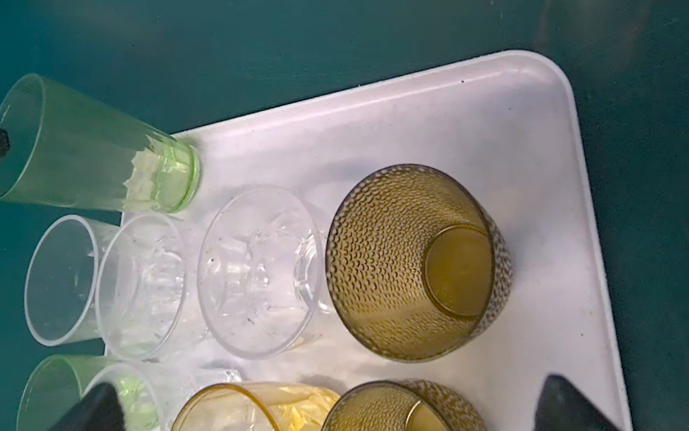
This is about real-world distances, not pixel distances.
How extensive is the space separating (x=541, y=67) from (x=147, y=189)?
0.952 ft

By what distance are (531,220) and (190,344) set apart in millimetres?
267

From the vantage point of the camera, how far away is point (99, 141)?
12.38 inches

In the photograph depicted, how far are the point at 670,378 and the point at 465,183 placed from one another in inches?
5.18

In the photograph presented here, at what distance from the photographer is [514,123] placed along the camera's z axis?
0.962 ft

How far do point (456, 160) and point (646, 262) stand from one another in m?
0.110

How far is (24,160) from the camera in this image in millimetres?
314

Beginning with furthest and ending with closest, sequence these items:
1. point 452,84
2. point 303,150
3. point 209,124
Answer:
point 209,124, point 303,150, point 452,84

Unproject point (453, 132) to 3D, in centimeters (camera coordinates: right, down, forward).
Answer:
(7.0, -5.3, 31.0)

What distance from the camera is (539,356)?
273 millimetres

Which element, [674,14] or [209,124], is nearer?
[674,14]

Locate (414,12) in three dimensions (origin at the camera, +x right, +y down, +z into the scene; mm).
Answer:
(51, -141, 338)

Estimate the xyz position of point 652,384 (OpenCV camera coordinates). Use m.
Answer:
(0.147, 0.073, 0.251)

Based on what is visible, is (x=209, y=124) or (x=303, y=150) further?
(x=209, y=124)

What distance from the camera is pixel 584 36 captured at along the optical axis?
0.931 feet

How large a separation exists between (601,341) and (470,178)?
0.342ft

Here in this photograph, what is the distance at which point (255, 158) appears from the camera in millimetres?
384

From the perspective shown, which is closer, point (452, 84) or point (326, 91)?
point (452, 84)

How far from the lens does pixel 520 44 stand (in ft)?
0.985

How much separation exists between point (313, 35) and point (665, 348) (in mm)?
296

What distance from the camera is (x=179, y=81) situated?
0.445 m

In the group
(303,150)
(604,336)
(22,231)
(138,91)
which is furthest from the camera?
(22,231)

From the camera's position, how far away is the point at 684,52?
0.854 feet
